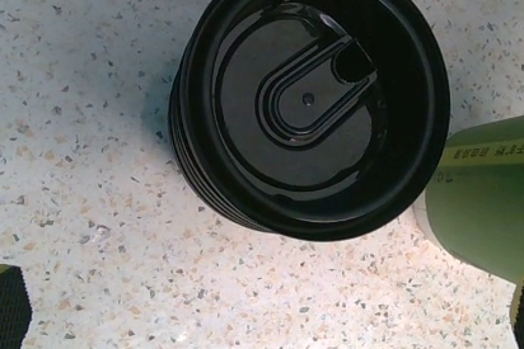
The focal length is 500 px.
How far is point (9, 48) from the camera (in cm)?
19.2
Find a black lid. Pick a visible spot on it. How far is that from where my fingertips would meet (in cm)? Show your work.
Where the fingertips would meet: at (266, 292), depth ≈ 9.3 cm
Black lid: at (308, 111), depth ≈ 16.8 cm
Ahead = object depth - fingertip depth = 16.8 - 9.3 = 7.5 cm
Right of the fingertips ≈ 1.5 cm
Down from the fingertips ≈ -3.4 cm
Total distance = √(ahead² + right² + down²) = √(7.5² + 1.5² + (-3.4)²) = 8.4 cm
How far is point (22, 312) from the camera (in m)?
0.093
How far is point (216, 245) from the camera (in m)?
0.210
